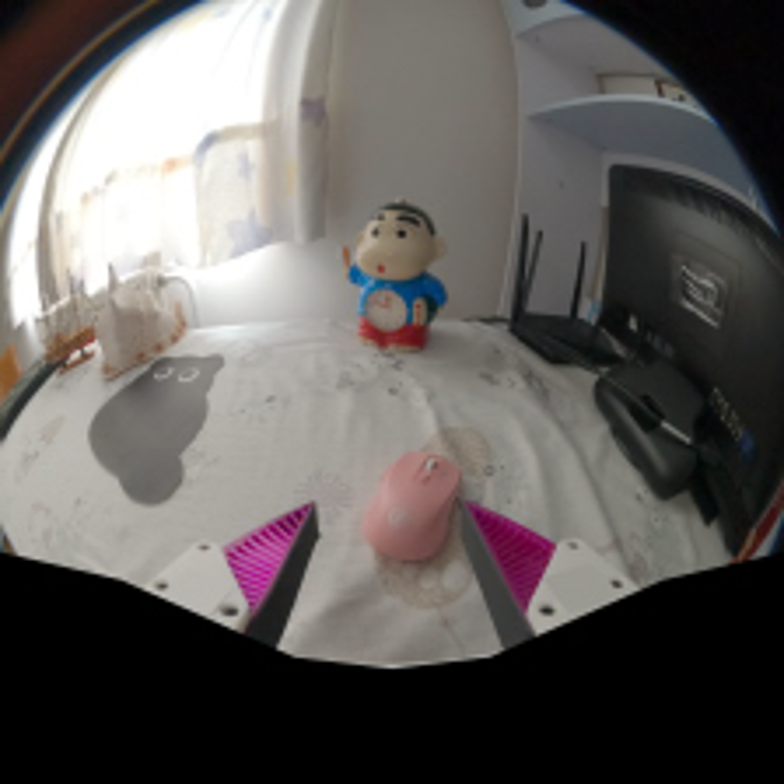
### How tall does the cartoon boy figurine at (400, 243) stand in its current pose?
The cartoon boy figurine at (400, 243) stands 8.2 inches high.

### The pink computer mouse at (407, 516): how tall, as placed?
The pink computer mouse at (407, 516) rises 1.3 inches from the table.

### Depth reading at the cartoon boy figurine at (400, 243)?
As far as I can tell, the cartoon boy figurine at (400, 243) is 14.5 inches from the camera.

